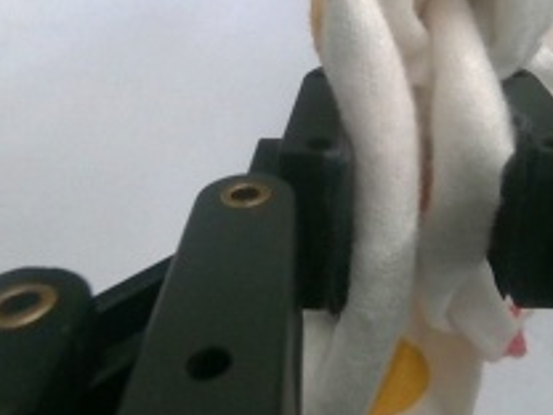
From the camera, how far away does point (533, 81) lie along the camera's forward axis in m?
0.098

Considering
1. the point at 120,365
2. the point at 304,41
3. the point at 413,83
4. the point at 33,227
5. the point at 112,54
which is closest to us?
the point at 120,365

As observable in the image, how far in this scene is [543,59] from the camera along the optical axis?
0.343ft

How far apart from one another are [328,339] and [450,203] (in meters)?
0.029

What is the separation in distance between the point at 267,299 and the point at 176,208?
0.188 meters

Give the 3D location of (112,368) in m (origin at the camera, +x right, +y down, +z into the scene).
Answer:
(-0.018, 0.018, 0.072)

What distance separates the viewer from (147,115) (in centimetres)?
26.6

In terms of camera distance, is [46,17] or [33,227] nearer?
[33,227]

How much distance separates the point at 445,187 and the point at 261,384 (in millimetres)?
48

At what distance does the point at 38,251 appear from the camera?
224mm

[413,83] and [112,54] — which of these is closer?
[413,83]

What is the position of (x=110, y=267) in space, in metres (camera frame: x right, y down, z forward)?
(-0.060, 0.022, 0.227)

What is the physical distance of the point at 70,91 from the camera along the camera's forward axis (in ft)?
0.859

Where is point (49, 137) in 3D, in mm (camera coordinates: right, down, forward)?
(-90, -29, 248)

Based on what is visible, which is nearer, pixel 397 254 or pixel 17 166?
pixel 397 254

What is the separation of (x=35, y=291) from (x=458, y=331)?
0.067 meters

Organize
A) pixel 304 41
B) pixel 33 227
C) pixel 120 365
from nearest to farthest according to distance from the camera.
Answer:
pixel 120 365 < pixel 33 227 < pixel 304 41

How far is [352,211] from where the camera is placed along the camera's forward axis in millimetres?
89

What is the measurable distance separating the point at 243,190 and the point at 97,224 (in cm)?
16.5

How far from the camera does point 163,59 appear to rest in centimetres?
28.5

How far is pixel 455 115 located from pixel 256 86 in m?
0.214

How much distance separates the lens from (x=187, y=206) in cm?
24.9

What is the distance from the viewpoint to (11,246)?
0.222 m
